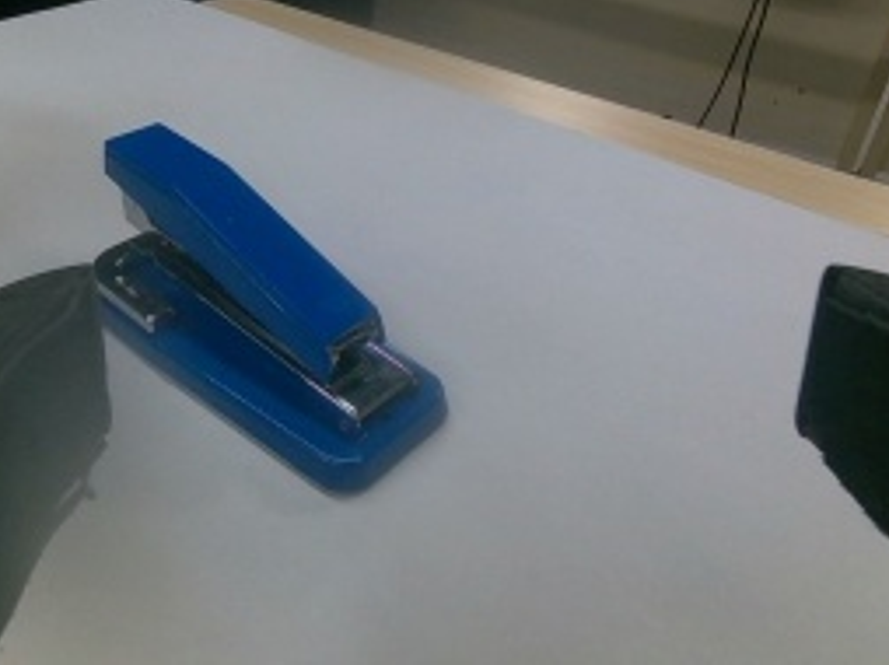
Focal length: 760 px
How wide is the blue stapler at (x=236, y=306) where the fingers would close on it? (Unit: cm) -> The width across the blue stapler at (x=236, y=306) works out to 5.9 cm.
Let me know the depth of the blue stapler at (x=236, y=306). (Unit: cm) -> The range from the camera to the blue stapler at (x=236, y=306) is 23.9 cm.
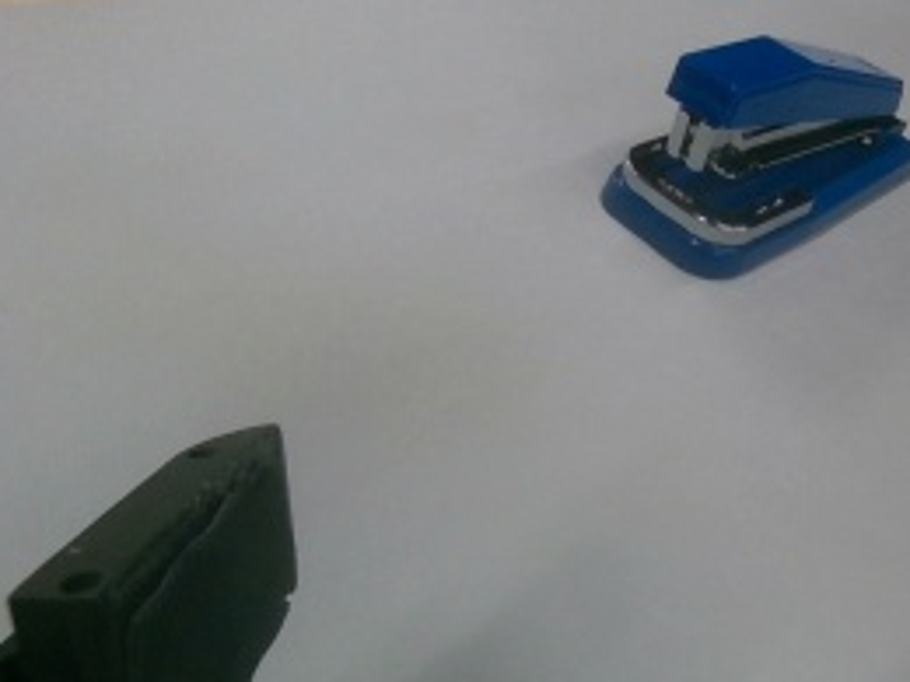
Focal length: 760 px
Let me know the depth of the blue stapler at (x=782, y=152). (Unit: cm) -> The range from the camera to the blue stapler at (x=782, y=152) is 25.1 cm.
